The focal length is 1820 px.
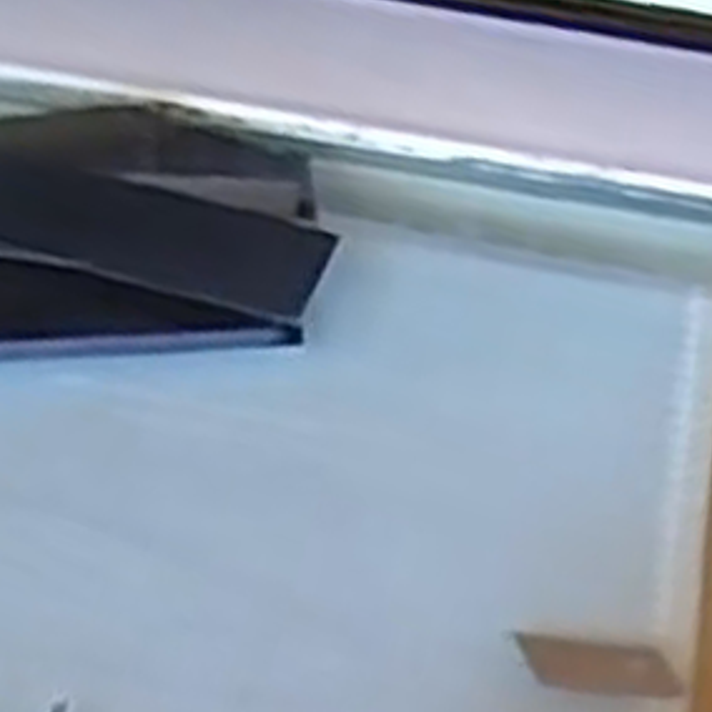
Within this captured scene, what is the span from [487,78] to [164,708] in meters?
0.29

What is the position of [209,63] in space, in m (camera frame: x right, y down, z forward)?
(-0.056, -0.112, 0.701)

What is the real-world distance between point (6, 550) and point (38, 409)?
52mm

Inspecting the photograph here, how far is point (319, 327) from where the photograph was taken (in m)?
0.62

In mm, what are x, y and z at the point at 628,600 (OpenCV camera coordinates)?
(82, 74, 551)

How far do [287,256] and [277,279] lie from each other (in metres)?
0.01

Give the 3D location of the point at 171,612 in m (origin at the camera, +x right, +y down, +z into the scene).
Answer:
(-0.053, 0.075, 0.548)

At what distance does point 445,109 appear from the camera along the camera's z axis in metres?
0.68

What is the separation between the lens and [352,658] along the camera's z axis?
1.778 feet

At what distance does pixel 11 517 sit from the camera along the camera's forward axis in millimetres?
573

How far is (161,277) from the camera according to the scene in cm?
61.9

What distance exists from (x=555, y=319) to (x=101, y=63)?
0.687 ft

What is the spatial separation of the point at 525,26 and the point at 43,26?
0.19 meters

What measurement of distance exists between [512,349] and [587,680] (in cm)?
13.0

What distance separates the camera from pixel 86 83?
0.70m

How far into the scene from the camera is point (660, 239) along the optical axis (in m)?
0.67

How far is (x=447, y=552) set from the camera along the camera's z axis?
0.57 meters

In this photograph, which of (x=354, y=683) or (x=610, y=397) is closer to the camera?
(x=354, y=683)

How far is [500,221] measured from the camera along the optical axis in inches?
26.47

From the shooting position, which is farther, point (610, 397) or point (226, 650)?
point (610, 397)
